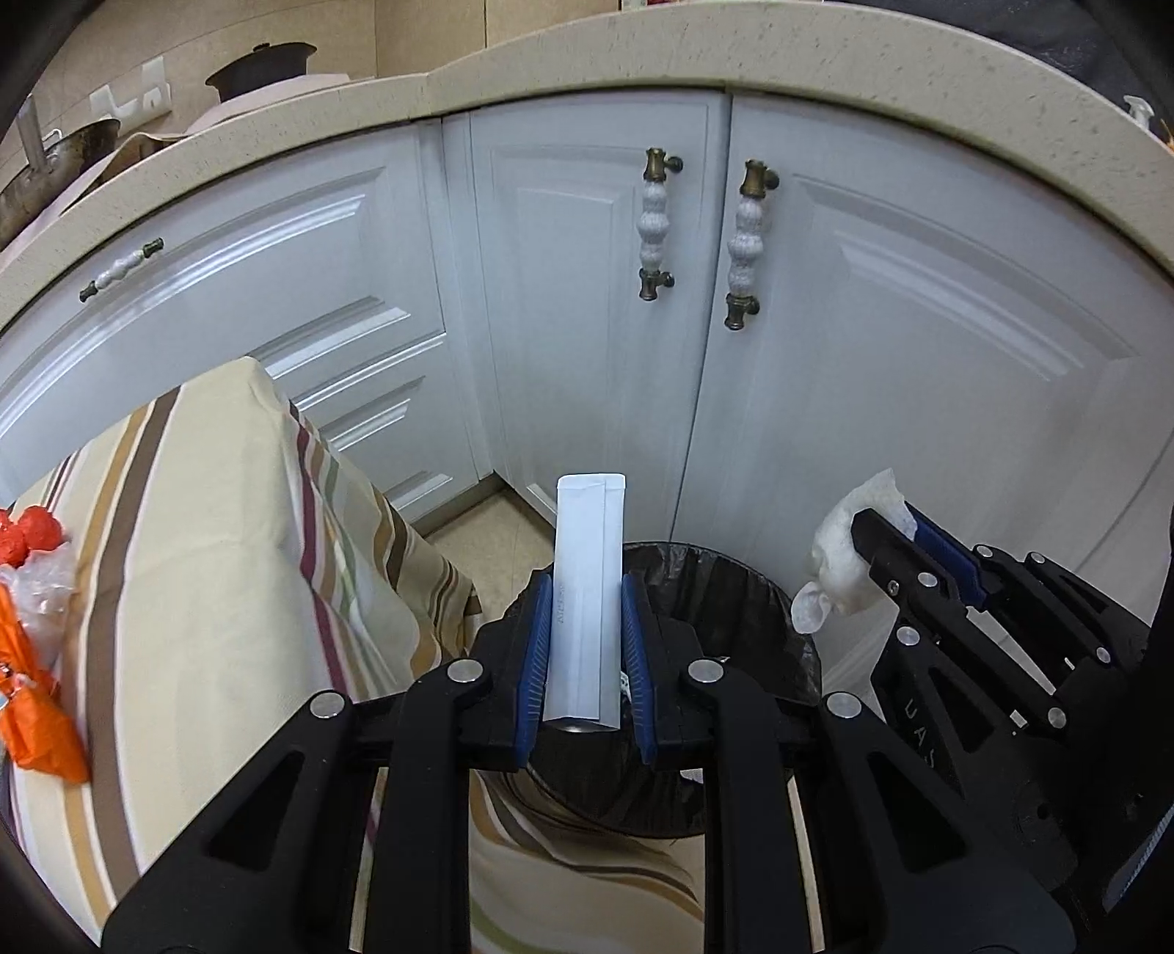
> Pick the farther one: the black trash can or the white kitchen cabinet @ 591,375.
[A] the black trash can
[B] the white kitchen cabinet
B
